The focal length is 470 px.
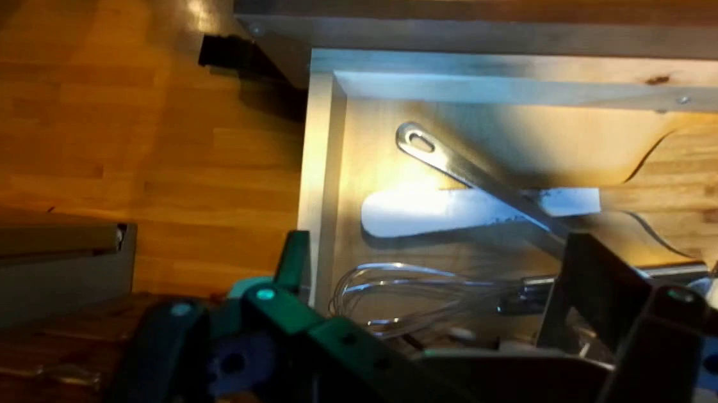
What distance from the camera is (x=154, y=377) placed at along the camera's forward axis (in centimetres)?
8.6

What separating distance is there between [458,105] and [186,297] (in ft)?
3.371

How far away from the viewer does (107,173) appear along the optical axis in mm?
1230

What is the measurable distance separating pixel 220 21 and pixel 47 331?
82.5 cm

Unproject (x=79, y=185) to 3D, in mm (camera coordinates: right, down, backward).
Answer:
(-747, -42, -1238)

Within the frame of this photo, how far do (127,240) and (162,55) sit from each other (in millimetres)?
490

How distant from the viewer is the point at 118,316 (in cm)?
92.0

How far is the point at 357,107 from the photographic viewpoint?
0.384 metres

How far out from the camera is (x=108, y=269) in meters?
1.105

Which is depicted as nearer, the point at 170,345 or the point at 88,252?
the point at 170,345

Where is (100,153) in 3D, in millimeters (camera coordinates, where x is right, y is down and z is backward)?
(-689, -129, -1234)

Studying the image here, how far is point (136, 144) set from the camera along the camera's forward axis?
122.3 cm

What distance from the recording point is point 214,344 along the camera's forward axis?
0.360 ft

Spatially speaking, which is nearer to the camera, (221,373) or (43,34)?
(221,373)

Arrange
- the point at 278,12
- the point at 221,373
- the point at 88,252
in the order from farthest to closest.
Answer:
the point at 88,252, the point at 278,12, the point at 221,373

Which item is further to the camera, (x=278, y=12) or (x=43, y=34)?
(x=43, y=34)

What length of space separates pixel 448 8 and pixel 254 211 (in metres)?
0.965

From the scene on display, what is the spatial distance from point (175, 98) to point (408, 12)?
106.8 centimetres

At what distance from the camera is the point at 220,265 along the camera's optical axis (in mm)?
1191

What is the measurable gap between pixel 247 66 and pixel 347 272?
0.840m

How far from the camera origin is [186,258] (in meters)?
1.201

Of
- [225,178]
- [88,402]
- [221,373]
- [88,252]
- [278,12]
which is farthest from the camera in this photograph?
[225,178]

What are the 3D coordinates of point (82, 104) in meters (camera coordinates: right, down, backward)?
(-0.741, -0.261, -1.242)
